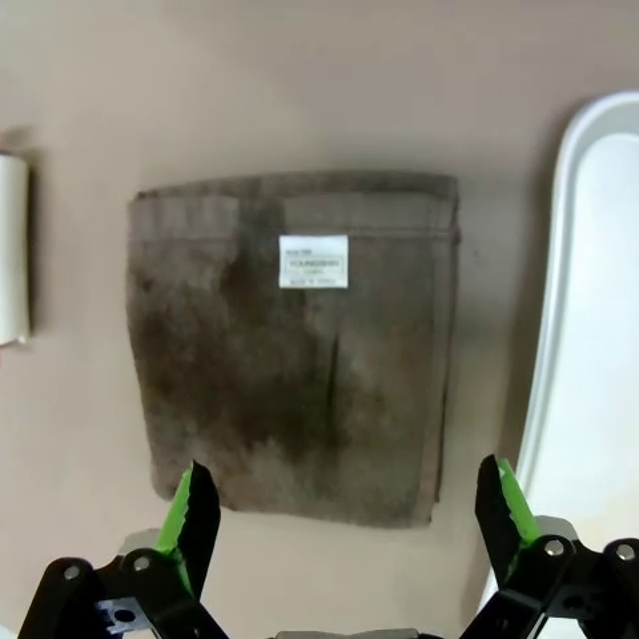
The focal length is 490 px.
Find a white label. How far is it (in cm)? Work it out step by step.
Pixel: (312, 260)
Opposite edges: (280, 261), (348, 261)
Apparent size = 348 - 280 = 68 px
True size ~ 3.1 cm
Distance = focal length * true size / apparent size = 490 * 3.1 / 68 = 22.3 cm
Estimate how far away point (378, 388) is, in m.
0.220
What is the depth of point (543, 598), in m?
0.073
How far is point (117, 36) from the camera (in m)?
0.219
